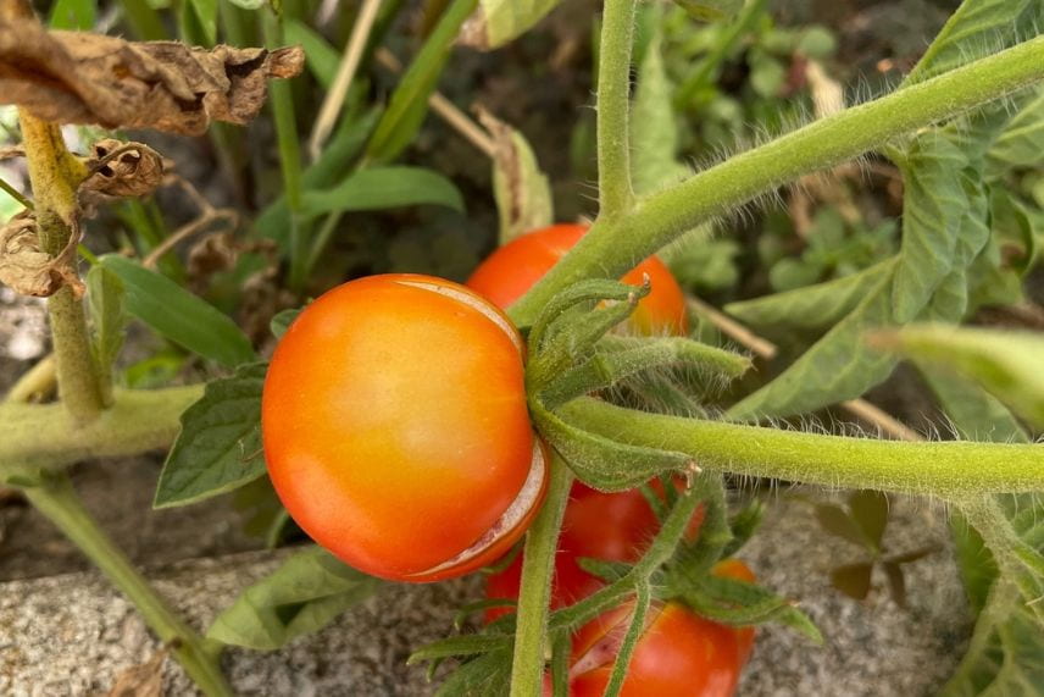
(1) Is the ripe orange tomato @ x=403, y=427's width under 100 mm?
Solution: Yes.
(2) For a two-finger grasp, how wide is the dry curled leaf @ x=123, y=169? Answer in millimeters.
Solution: Something like 14 mm.
(3) Give me the depth of the ripe orange tomato @ x=403, y=427. Answer in millimeters.
Solution: About 289 mm.
